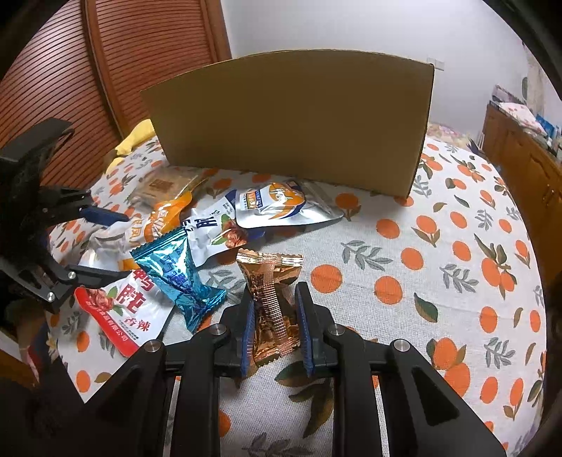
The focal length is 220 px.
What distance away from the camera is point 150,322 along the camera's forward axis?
119 millimetres

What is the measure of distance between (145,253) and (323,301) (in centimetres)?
11.3

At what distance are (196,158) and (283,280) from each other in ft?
0.679

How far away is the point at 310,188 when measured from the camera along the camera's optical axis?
199mm

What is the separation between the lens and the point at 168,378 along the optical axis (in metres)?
0.060

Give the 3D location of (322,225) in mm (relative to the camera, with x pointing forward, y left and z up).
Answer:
(166, -37, 6)

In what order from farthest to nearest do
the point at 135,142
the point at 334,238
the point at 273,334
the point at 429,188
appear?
the point at 135,142
the point at 429,188
the point at 334,238
the point at 273,334

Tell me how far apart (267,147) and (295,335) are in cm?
16.4

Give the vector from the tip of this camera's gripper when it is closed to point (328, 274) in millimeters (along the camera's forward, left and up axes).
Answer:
(8, -33, 9)

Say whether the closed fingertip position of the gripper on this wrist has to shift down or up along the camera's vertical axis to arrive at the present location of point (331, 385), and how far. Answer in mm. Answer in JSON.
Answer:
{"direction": "down", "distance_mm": 44}

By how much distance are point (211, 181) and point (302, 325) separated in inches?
7.56

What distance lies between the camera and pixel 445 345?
0.087m

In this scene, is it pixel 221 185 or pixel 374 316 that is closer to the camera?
pixel 374 316

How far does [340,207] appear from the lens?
17.7 cm

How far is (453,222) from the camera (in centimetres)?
14.7

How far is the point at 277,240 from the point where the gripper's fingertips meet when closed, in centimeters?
4.6

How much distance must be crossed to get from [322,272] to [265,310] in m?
0.051

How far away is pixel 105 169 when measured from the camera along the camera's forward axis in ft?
1.588

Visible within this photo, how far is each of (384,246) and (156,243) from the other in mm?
157

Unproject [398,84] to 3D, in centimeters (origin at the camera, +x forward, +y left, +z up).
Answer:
(10.3, -8.3, 10.0)

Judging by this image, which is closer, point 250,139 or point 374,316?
point 374,316

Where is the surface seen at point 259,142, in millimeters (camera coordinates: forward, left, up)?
(196, 16, 87)

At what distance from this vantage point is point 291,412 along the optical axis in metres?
0.083

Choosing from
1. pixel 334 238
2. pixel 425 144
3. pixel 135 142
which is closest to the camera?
pixel 334 238

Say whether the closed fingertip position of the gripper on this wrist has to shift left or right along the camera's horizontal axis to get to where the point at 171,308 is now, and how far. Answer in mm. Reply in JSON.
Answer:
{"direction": "left", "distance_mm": 71}

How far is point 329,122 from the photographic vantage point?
0.151 metres

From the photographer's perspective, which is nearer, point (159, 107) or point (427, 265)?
point (427, 265)
